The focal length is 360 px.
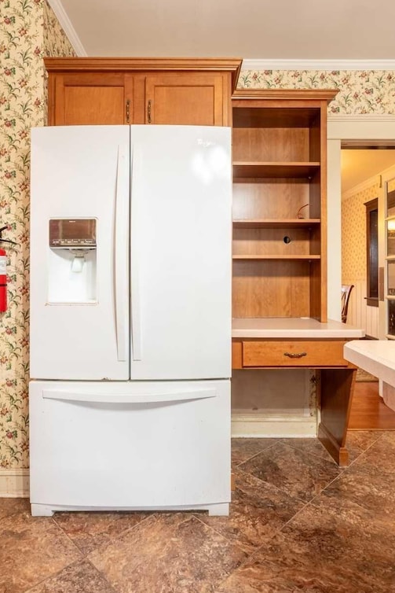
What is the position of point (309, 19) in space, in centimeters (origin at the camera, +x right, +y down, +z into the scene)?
(69, -170, 227)

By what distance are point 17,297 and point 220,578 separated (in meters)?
1.65

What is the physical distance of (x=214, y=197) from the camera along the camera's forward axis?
173 centimetres

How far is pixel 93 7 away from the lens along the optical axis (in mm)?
2172

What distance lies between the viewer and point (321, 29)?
7.78 ft

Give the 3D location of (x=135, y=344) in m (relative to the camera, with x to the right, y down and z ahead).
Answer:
(-0.29, 0.22, 1.71)

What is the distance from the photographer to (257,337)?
6.66 feet

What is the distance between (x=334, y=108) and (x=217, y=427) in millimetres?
2421

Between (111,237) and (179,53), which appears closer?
(111,237)

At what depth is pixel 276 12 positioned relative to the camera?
221 cm

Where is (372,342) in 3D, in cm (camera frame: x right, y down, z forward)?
(48, 13, 101)

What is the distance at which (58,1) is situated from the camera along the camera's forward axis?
6.99 feet

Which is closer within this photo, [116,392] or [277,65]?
[116,392]

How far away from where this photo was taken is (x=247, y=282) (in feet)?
8.74

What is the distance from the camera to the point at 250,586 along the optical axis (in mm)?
1374

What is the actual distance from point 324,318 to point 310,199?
0.89 m

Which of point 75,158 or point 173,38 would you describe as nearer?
point 75,158

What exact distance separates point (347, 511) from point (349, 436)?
3.40 ft

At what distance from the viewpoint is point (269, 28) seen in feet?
7.78

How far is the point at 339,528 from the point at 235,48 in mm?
2997

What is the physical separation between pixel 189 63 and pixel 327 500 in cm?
247
